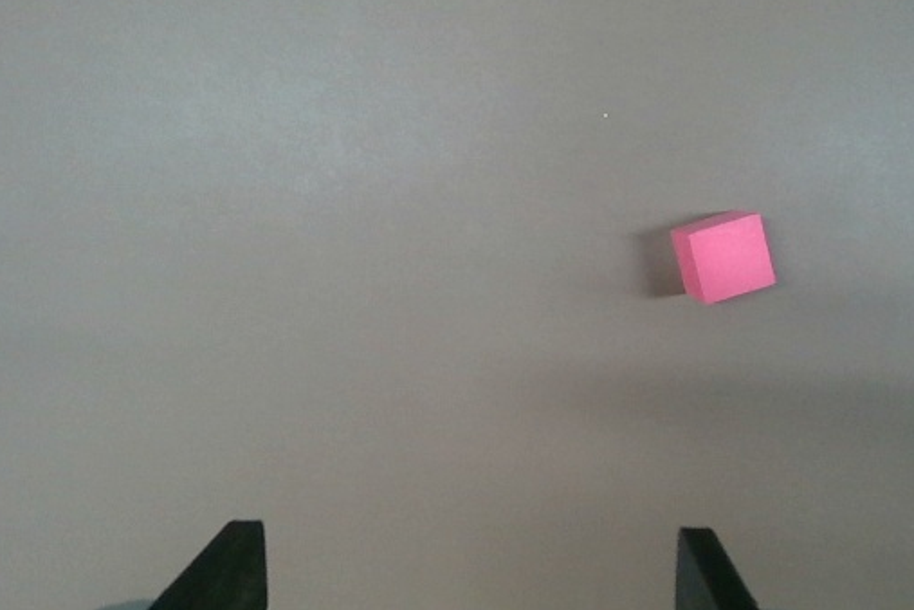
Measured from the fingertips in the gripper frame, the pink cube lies 0.175 meters to the right, 0.066 meters up and 0.398 meters forward.
